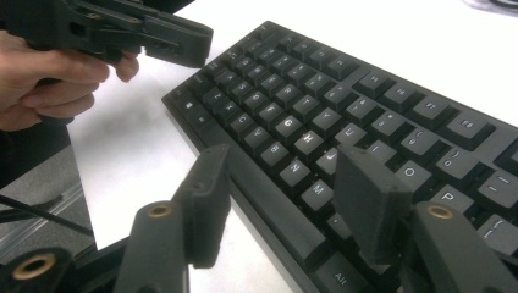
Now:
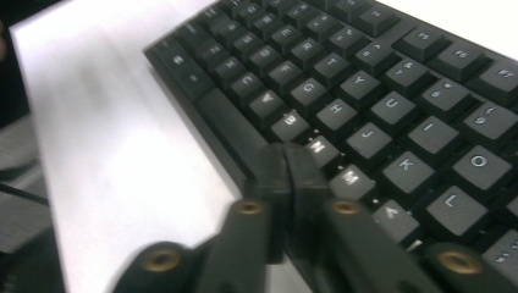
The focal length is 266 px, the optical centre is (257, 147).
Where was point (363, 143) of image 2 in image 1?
[328, 163]
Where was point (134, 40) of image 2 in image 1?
[156, 91]
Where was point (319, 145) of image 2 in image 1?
[296, 167]
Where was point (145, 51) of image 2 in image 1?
[164, 99]
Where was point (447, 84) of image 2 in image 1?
[390, 115]
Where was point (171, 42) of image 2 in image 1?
[184, 91]
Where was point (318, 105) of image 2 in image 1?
[295, 136]
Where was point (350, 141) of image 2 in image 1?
[318, 162]
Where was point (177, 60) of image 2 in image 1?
[189, 105]
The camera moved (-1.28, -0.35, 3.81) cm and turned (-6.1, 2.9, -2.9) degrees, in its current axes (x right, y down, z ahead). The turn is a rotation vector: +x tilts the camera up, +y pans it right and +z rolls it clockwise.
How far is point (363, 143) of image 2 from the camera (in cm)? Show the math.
In image 1: (328, 163)
Lens distortion: small
Corrected for the turn = (328, 163) rotated by (6.1, -2.9, 2.9) degrees = (313, 138)
Disparity in x = 313 - 363 = -50 px
Pixels from centre = 313 - 257 = 56 px
Depth = (focal length · move right - pixels from centre · move ahead) / disparity = (266 · (-1.28) - 56 · 3.81) / (-50) = (-340.48 - 213.36) / (-50) = -553.84 / (-50) = 11.1 cm
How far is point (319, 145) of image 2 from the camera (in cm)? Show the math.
In image 1: (296, 167)
Lens distortion: small
Corrected for the turn = (296, 167) rotated by (6.1, -2.9, 2.9) degrees = (282, 140)
Disparity in x = 282 - 319 = -37 px
Pixels from centre = 282 - 257 = 25 px
Depth = (focal length · move right - pixels from centre · move ahead) / disparity = (266 · (-1.28) - 25 · 3.81) / (-37) = (-340.48 - 95.25) / (-37) = -435.73 / (-37) = 11.8 cm
